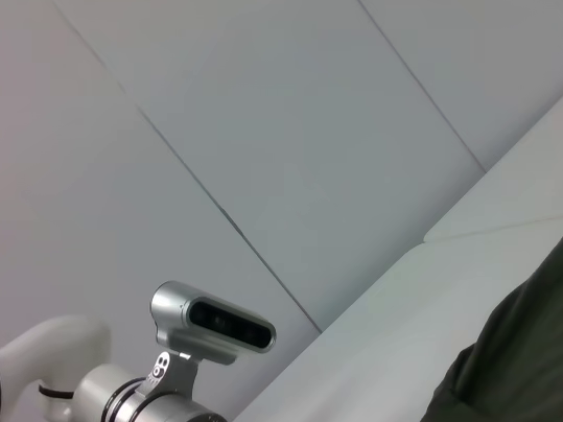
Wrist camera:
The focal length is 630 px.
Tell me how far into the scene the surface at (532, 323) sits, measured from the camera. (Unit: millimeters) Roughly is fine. Looks like 518 mm.
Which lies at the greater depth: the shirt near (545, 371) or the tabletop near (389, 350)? The tabletop, it's more distant.
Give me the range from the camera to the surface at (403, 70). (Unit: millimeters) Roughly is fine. 1036 mm or so.
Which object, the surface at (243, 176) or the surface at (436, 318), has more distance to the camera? The surface at (243, 176) is further away.
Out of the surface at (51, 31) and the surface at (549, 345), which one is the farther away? The surface at (51, 31) is further.
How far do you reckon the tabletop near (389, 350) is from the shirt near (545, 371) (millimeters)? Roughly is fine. They're about 248 mm apart.
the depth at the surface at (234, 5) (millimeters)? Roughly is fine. I'd estimate 965 mm.
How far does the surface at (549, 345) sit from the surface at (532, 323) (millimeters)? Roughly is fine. Best guess: 44 mm.
